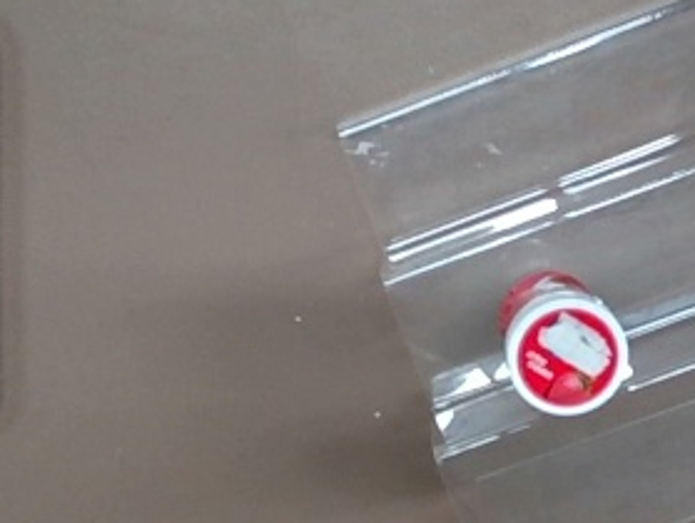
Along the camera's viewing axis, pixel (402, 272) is 57.0 centimeters out.
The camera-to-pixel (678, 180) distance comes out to 54.5 centimeters.
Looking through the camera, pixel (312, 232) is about 57.8 centimeters away.
